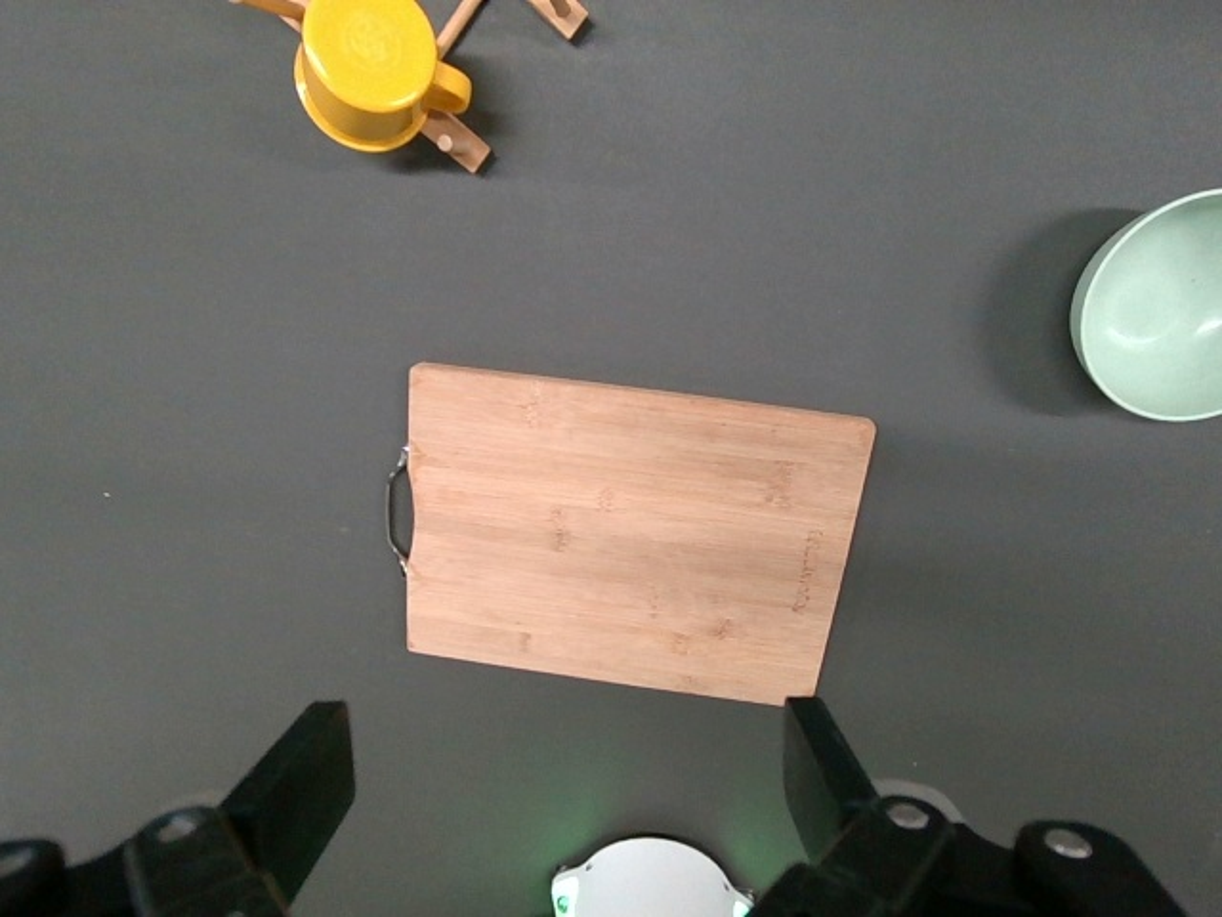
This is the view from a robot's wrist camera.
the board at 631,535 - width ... 32.5 centimeters.
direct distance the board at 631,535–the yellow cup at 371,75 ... 33.7 centimeters.
